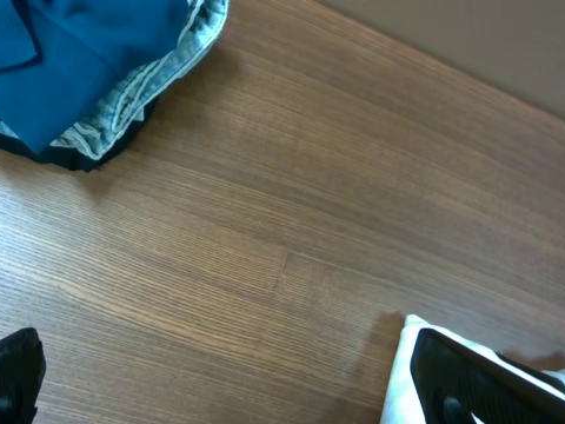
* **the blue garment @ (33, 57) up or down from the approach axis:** up
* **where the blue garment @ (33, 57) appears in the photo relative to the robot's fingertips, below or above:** above
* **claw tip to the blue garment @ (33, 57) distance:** 21.7cm
